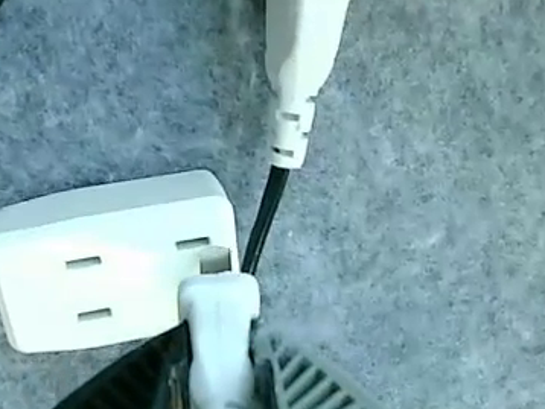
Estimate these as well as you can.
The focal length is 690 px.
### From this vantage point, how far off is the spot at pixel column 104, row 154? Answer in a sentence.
The spot at pixel column 104, row 154 sits about 5.8 in away.

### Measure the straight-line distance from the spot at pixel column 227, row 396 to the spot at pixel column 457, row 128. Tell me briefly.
Approximately 3.6 in.

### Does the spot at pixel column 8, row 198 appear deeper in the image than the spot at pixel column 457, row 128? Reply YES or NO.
NO.

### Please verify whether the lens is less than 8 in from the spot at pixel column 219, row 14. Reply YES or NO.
YES.

